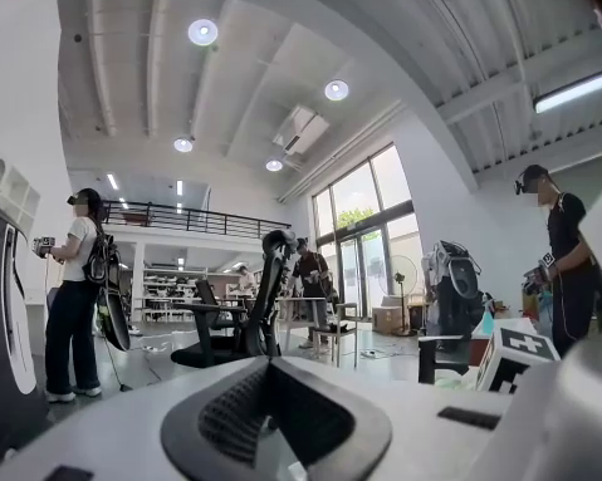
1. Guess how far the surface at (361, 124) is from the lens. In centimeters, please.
491.9 cm
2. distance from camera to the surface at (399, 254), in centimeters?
447.8 cm
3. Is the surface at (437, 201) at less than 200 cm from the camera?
nope
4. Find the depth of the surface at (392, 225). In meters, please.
4.752 m
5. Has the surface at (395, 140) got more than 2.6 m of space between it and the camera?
yep
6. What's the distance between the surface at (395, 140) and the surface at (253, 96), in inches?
154.3 in
